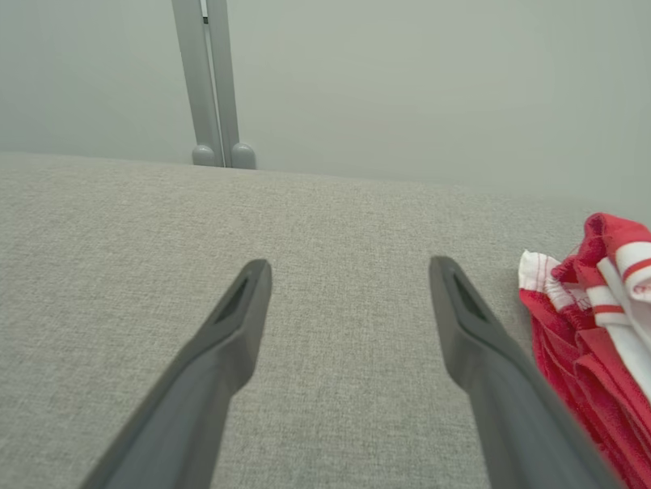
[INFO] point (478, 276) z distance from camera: 27 centimetres
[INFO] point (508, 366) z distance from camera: 7 centimetres
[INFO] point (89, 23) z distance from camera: 58 centimetres
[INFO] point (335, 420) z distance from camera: 18 centimetres
